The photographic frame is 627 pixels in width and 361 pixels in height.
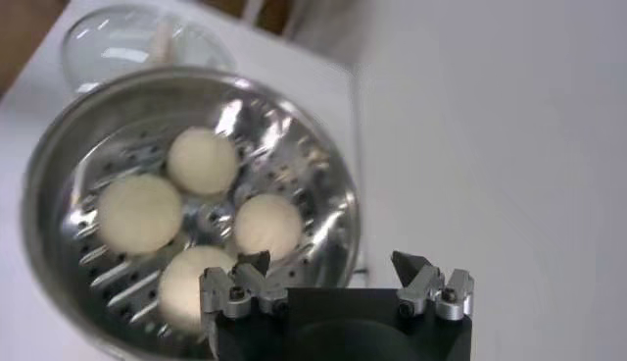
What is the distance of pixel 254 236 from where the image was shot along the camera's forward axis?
0.337 m

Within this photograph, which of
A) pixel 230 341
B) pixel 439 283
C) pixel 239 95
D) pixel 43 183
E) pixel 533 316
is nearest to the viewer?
pixel 230 341

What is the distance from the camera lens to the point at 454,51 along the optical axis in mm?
527

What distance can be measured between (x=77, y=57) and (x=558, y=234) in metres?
0.728

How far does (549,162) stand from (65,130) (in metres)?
0.472

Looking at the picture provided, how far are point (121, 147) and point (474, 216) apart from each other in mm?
430

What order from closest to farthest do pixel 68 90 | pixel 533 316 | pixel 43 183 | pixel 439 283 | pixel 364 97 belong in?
pixel 439 283 < pixel 43 183 < pixel 533 316 < pixel 68 90 < pixel 364 97

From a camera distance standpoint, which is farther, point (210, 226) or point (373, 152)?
point (373, 152)

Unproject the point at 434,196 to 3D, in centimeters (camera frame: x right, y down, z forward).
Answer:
(17.8, 2.2, 48.7)

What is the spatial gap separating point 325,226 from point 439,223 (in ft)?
0.599

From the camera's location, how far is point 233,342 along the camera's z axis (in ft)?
0.420

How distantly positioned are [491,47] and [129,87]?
468mm

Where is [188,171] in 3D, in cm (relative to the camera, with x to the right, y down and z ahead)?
(-13.5, -1.1, 33.7)

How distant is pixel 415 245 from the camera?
0.497m

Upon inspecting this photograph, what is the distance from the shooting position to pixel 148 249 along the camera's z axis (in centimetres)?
29.7

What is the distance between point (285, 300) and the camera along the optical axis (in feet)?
0.491

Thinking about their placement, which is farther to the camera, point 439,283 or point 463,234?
point 463,234

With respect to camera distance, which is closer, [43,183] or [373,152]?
[43,183]

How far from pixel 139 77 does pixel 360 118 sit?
21.08 inches

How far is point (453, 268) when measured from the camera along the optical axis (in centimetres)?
42.2

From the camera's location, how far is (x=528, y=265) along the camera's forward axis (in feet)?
1.105

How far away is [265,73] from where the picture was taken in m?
0.720

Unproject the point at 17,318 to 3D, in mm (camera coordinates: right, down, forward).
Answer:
(-335, 152, 357)
